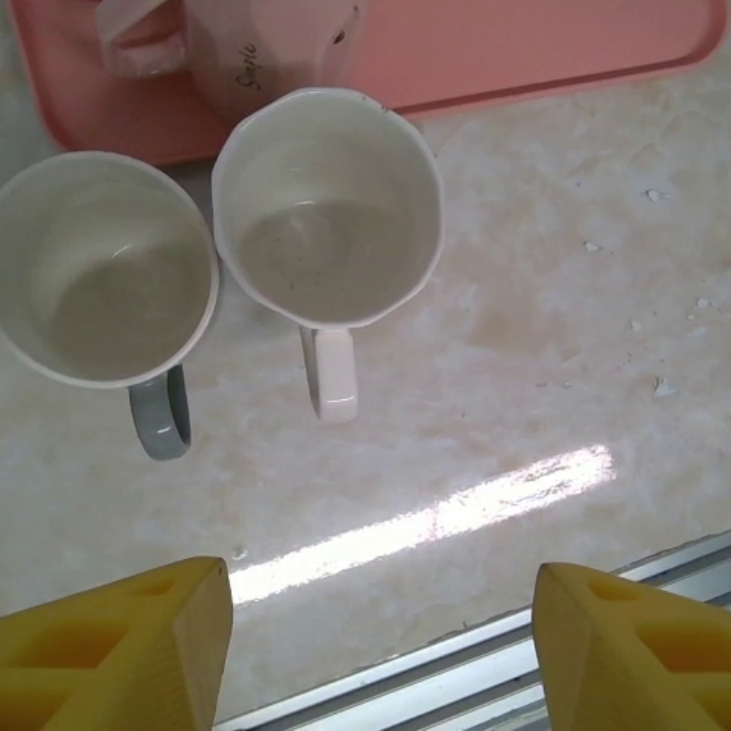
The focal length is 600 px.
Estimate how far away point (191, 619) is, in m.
0.076
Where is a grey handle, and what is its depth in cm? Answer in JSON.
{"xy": [156, 419], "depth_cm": 22.6}
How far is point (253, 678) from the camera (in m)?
0.327
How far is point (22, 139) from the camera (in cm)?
29.0
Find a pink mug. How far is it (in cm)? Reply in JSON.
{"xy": [252, 47], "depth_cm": 22.6}
